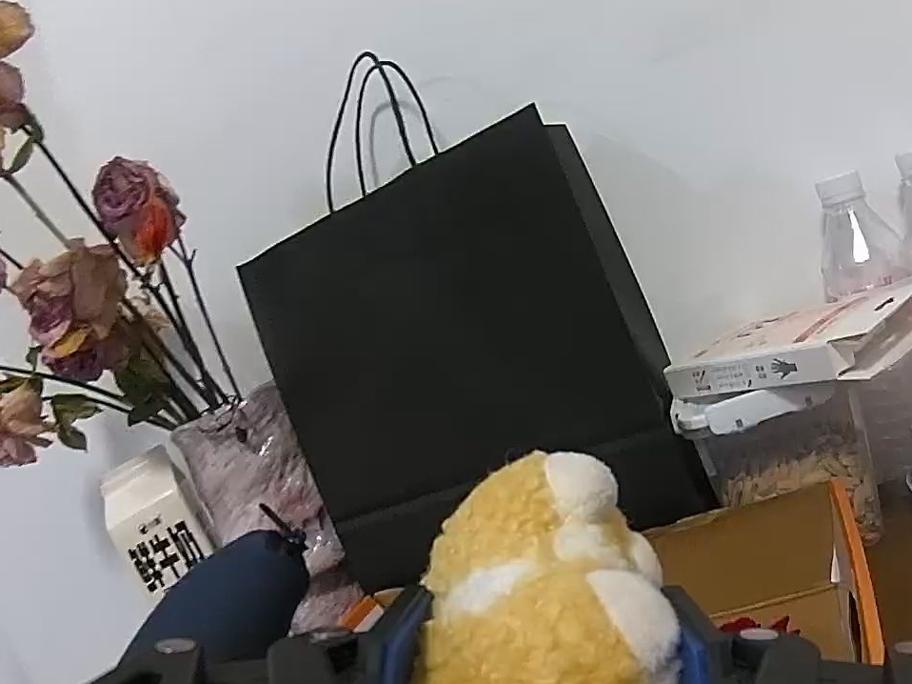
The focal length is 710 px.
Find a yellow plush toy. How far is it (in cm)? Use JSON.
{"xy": [550, 644], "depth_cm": 10.1}
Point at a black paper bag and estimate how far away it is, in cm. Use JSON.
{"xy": [460, 321], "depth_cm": 43.2}
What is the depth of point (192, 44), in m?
0.53
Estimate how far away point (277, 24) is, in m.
0.51
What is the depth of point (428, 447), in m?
0.47
